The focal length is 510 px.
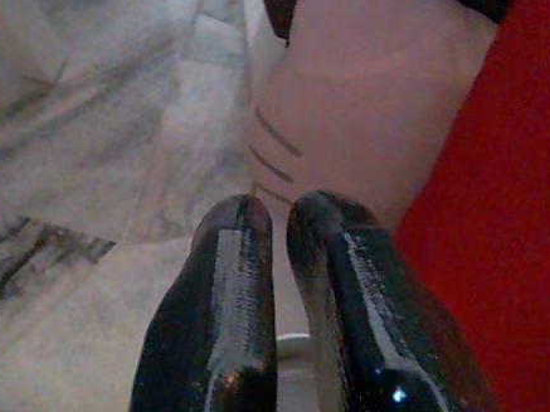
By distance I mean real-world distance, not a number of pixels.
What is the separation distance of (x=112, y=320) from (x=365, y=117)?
1.309 feet

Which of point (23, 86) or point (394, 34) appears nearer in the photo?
point (394, 34)

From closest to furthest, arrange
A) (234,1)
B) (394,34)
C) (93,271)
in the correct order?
(394,34)
(93,271)
(234,1)

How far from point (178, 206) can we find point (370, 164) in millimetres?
287

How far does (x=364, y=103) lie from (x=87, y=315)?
42.6cm

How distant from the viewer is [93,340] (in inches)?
24.42

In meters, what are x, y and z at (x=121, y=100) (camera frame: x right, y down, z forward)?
(-0.217, -0.148, 0.692)

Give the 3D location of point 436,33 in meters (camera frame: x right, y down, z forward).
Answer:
(0.131, -0.141, 0.415)

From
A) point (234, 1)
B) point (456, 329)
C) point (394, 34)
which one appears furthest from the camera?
point (234, 1)

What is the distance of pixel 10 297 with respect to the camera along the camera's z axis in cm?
62.2

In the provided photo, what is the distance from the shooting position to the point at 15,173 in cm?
65.6

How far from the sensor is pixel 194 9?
73.4cm

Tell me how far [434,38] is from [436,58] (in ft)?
0.053

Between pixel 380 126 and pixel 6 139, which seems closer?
pixel 380 126

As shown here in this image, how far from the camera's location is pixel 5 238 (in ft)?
2.089

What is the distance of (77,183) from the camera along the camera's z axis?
660 mm

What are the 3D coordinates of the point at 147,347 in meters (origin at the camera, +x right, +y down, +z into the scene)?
(-0.016, 0.018, 0.063)

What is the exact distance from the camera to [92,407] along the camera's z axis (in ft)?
1.981

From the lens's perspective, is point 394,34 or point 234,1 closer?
point 394,34

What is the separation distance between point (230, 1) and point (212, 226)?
0.733 m

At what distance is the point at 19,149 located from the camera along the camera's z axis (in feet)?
2.178

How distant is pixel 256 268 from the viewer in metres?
0.071

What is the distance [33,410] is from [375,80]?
538 millimetres
